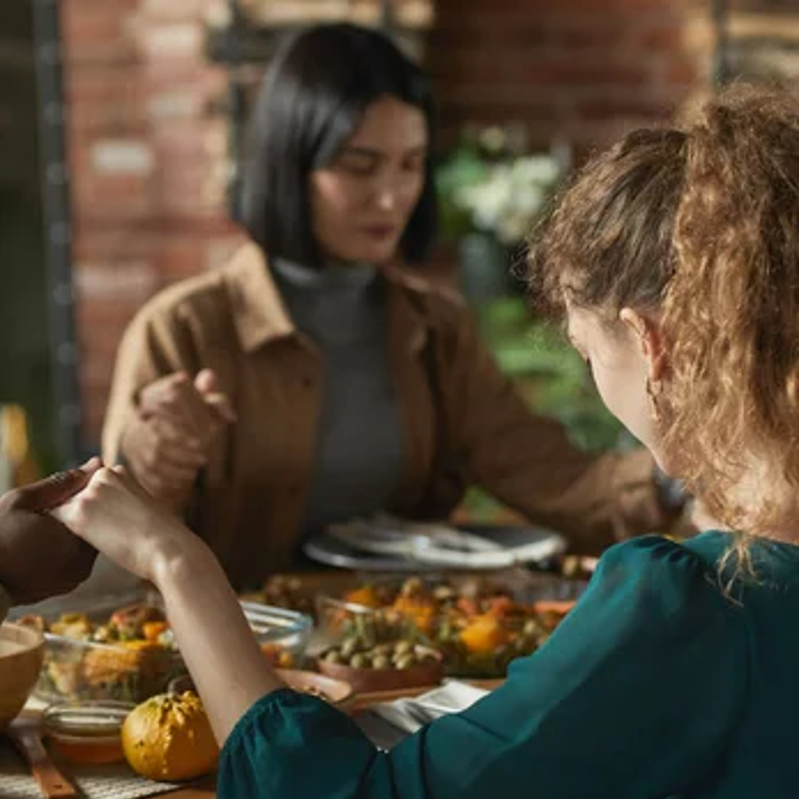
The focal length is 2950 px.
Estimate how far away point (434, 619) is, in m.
2.049
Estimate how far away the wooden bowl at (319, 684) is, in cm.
186.5
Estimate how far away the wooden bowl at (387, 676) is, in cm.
194.2
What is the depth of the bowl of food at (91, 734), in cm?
183.5
